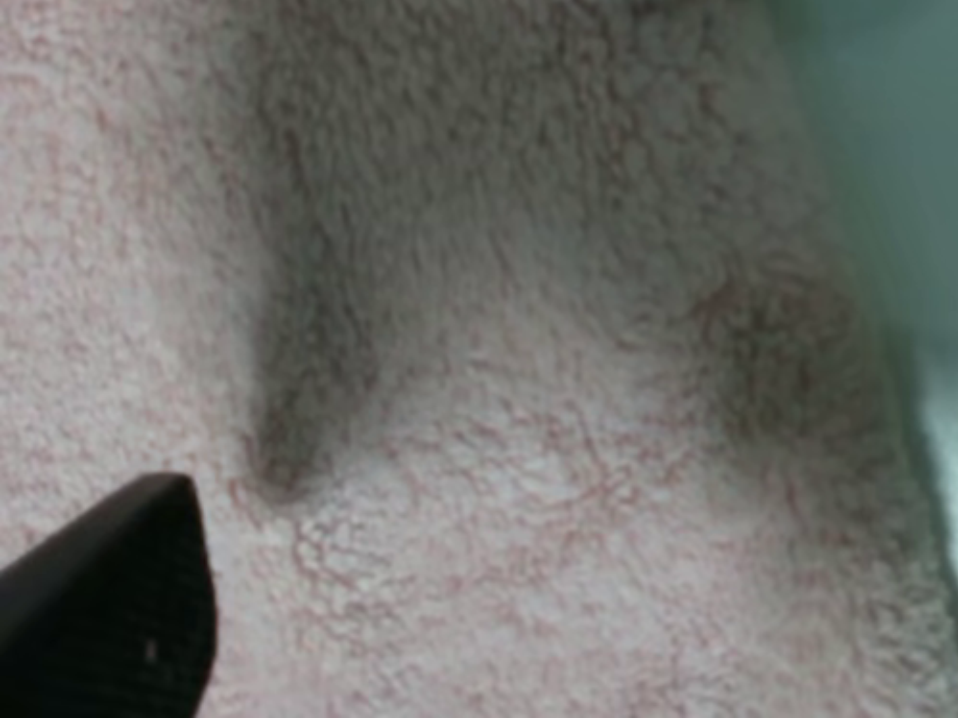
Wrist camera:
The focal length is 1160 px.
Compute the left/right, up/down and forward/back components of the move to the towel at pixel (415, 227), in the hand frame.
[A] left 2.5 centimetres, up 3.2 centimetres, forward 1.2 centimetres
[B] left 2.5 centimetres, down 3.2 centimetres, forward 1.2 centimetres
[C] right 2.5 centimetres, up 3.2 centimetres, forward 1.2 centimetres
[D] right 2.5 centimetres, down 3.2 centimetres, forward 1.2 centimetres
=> A
